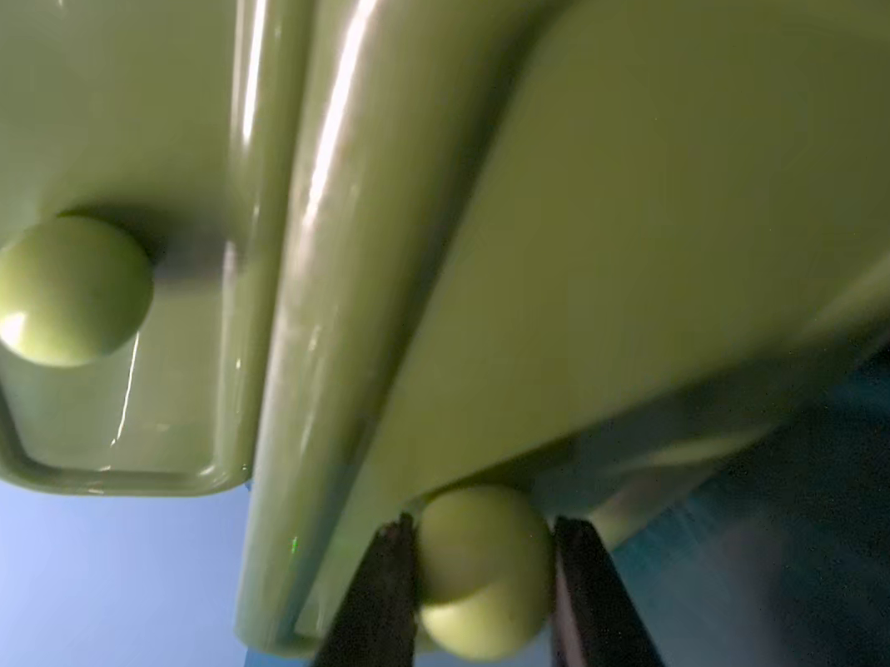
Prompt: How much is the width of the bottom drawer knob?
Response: 20 millimetres

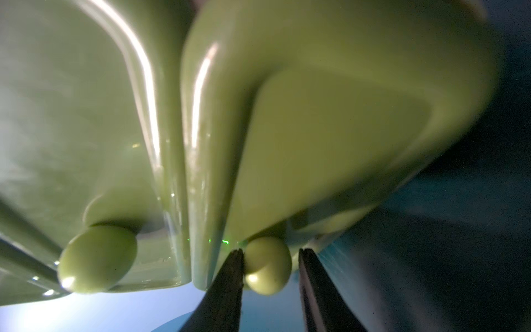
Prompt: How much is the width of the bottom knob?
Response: 20 millimetres

